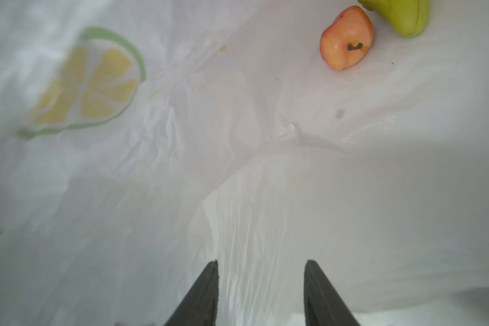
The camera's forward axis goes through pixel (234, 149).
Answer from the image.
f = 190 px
What is the position of the fake fruits relative to the gripper's fingertip point, as x, y, z in centimetres with camera axes x right, y down, z forward?
(10.5, -15.8, 9.8)
